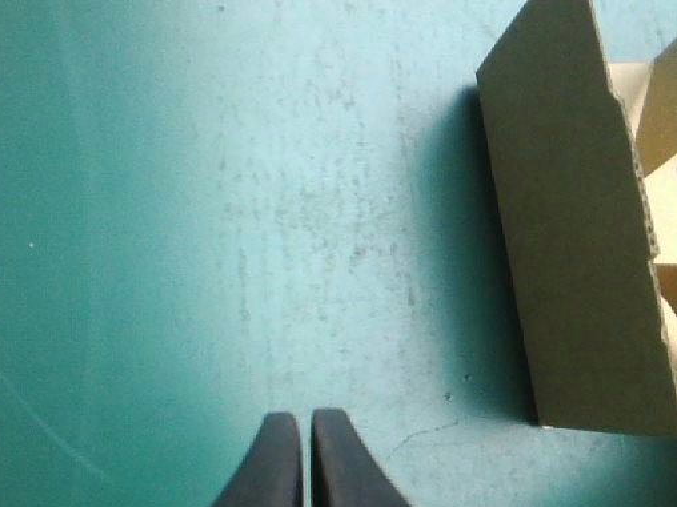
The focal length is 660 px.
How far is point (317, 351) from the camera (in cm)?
30.2
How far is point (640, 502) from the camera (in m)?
0.31
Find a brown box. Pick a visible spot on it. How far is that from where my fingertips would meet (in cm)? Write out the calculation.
Where the fingertips would meet: pixel (307, 459), depth ≈ 12.0 cm
Brown box: pixel (611, 153), depth ≈ 23.4 cm
Ahead = object depth - fingertip depth = 23.4 - 12.0 = 11.4 cm
Right of the fingertips ≈ 10.8 cm
Down from the fingertips ≈ -7.9 cm
Distance = √(ahead² + right² + down²) = √(11.4² + 10.8² + (-7.9)²) = 17.6 cm
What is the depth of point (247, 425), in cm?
29.1
